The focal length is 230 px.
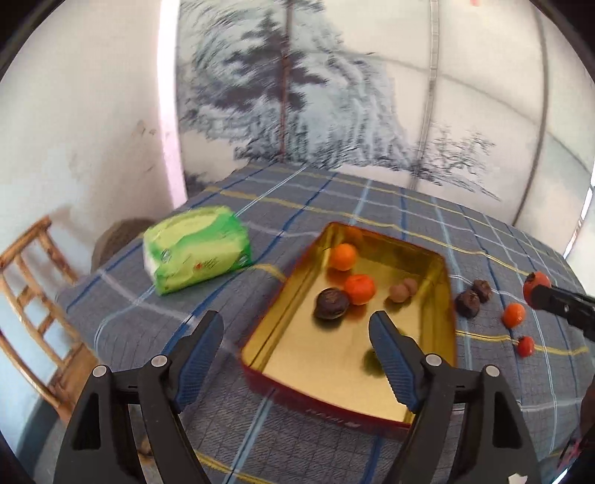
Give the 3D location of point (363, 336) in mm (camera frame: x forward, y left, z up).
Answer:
(231, -73, -90)

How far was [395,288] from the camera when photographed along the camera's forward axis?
26.2 centimetres

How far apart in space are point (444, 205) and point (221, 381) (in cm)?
69.0

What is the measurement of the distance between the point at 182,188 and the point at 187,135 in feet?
0.90

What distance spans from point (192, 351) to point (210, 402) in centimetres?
12.9

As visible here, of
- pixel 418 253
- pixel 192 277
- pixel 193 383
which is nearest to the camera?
pixel 193 383

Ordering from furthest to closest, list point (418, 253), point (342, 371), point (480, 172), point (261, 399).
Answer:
point (480, 172), point (418, 253), point (342, 371), point (261, 399)

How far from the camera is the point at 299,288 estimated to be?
10.82 inches

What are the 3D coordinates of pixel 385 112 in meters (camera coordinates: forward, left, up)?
(0.620, -0.298, 0.469)

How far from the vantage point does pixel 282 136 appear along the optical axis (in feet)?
2.48

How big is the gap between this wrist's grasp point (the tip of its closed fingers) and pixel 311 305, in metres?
0.13

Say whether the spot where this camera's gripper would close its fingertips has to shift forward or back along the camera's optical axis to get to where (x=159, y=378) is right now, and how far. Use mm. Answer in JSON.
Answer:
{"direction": "back", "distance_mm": 71}

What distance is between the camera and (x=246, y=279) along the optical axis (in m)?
0.26

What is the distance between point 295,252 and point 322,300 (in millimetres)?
94

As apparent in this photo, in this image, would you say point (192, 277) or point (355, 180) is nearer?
point (192, 277)

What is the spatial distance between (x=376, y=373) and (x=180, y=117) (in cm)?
107.3

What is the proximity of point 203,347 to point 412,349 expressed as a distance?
0.09 metres

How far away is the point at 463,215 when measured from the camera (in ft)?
1.73

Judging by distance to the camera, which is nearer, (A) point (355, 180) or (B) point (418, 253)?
(B) point (418, 253)

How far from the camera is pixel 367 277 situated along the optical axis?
0.26m

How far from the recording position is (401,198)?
55.7cm

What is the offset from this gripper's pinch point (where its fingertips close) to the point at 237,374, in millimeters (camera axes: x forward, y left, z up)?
(56, 54, -77)

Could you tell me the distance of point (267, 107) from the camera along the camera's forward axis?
2.279ft

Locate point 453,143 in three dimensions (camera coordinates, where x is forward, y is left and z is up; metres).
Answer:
(0.593, -0.549, 0.384)

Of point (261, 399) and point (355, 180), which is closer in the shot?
point (261, 399)

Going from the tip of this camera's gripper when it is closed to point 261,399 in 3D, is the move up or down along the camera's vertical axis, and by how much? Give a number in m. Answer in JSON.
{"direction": "down", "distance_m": 0.093}

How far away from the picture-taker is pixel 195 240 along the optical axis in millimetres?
257
